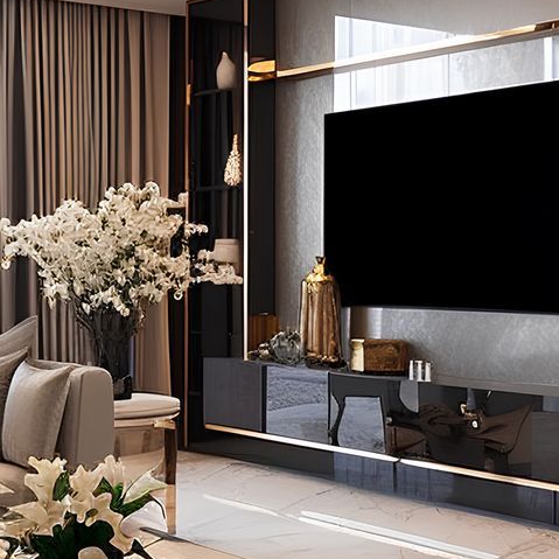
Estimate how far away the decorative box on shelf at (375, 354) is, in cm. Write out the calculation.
Opposite edges: (349, 355), (409, 358)
True span: about 28.3 cm
Span in pixels = sqrt((409 - 349)^2 + (358 - 355)^2) = 60 px
Focal length: about 1320 px
Depth = focal length * true span / span in pixels = 1320 * 28.3 / 60 = 622.6 cm
